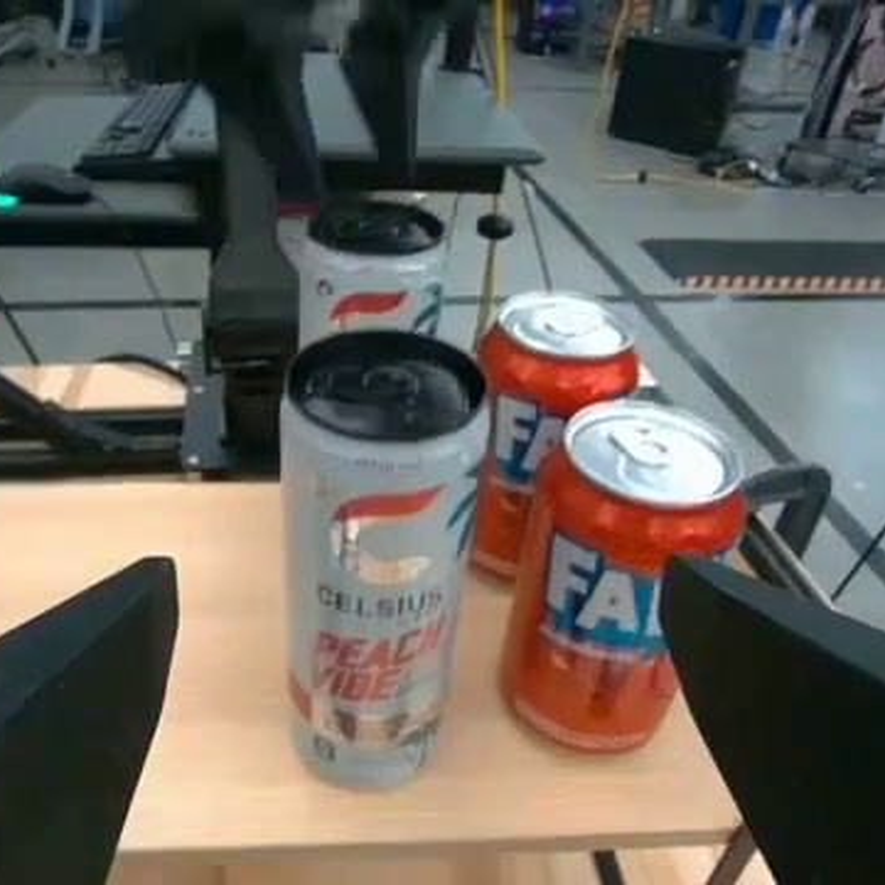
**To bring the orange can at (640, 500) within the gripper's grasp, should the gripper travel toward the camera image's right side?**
yes

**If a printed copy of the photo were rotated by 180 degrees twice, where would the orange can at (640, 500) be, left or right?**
right

